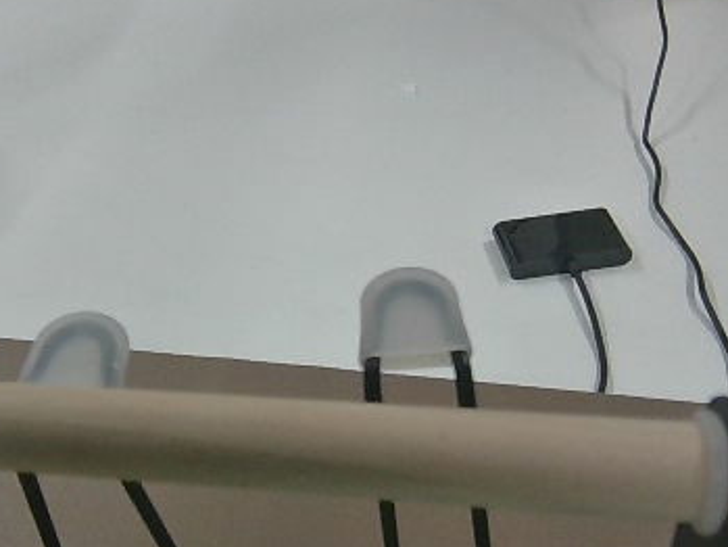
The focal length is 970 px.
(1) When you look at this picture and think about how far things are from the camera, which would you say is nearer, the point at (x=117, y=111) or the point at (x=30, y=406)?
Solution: point at (x=30, y=406)
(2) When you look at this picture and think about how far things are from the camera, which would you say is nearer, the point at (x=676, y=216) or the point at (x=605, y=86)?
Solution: point at (x=676, y=216)
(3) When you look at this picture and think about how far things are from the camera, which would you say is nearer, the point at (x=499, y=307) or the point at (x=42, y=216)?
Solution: point at (x=499, y=307)
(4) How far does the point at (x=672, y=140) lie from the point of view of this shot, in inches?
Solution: 28.0
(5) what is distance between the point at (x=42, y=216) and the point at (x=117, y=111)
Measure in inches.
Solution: 5.7
